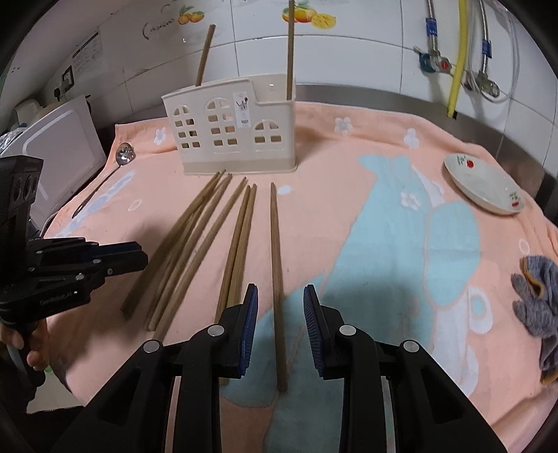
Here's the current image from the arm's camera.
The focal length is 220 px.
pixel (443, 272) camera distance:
16.5 cm.
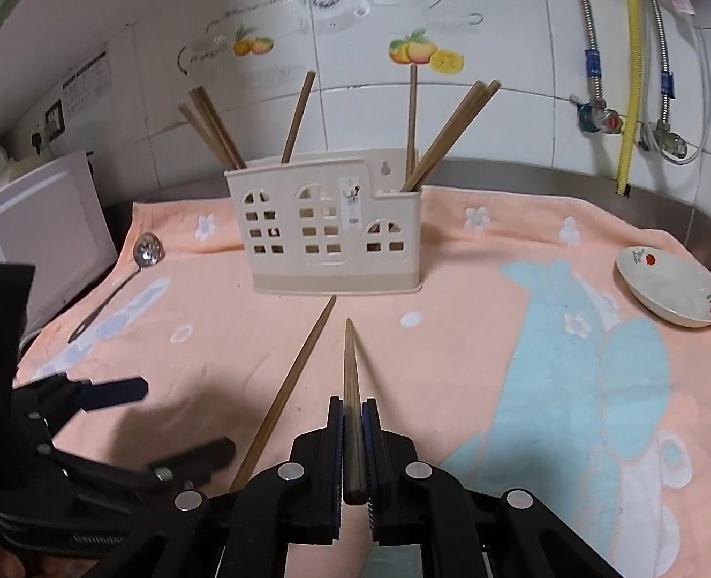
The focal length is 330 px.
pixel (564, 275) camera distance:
35.9 cm.
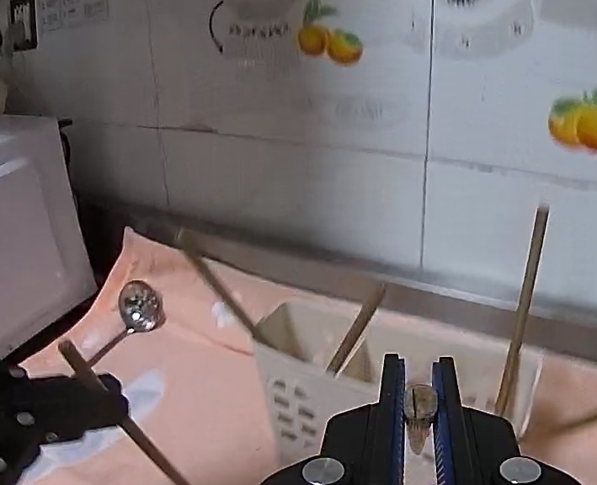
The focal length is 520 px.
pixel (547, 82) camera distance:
34.3 cm.
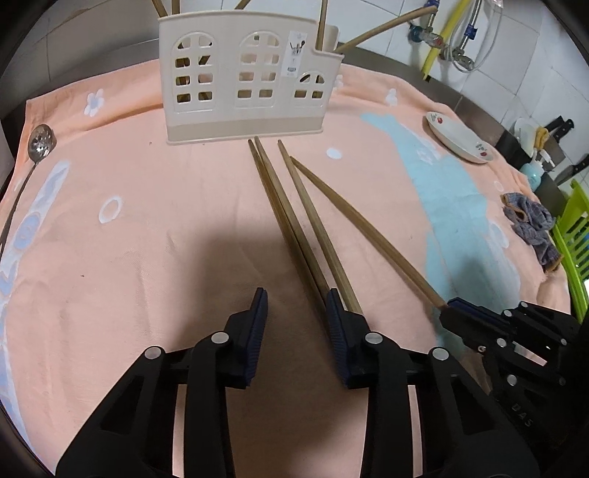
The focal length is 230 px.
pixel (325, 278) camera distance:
14.8 cm.
